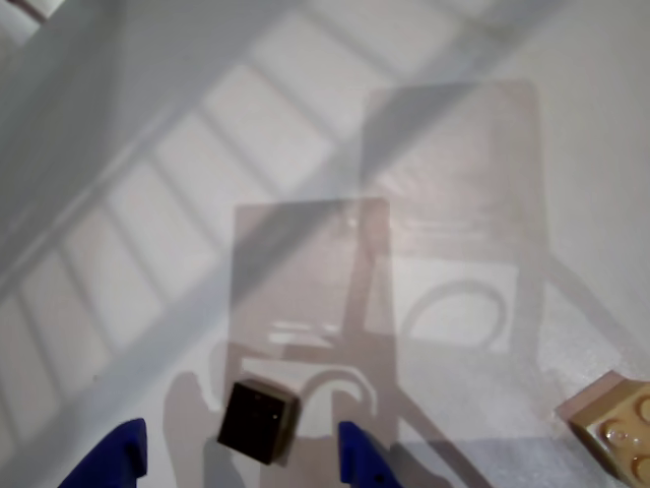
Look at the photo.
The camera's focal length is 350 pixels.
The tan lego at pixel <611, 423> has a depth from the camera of 7.0 centimeters.
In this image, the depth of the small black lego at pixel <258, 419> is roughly 9.1 centimeters.
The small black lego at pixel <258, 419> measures 2.0 centimeters across.
